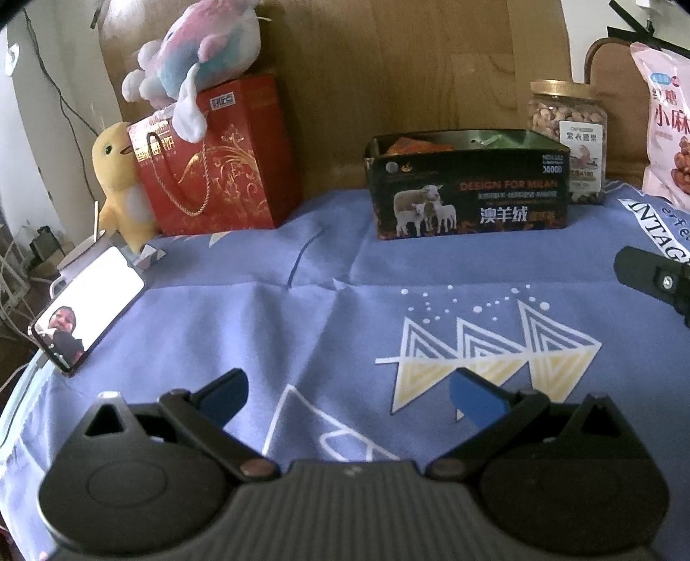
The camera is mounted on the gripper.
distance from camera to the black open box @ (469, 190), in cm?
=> 26.3 centimetres.
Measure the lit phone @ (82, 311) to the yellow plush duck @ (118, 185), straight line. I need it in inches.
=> roughly 8.5 inches
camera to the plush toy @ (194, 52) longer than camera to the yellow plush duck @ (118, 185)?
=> No.
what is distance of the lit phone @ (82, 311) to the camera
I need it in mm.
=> The lit phone @ (82, 311) sits about 263 millimetres away.
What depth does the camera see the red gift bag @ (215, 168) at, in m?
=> 0.342 metres.
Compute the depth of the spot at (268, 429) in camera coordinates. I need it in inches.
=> Maybe 6.5 inches.
